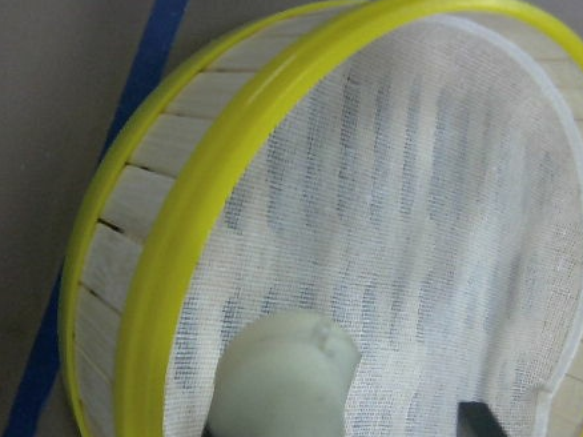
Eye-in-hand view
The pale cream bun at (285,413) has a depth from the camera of 5.5 in.
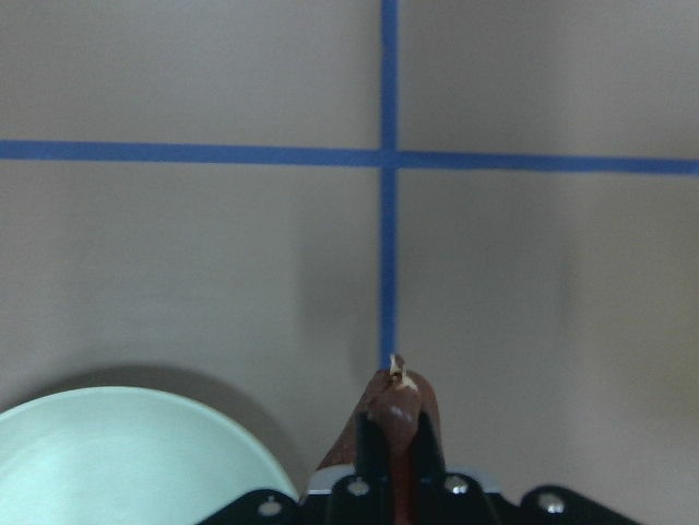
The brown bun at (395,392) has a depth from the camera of 6.2 in.
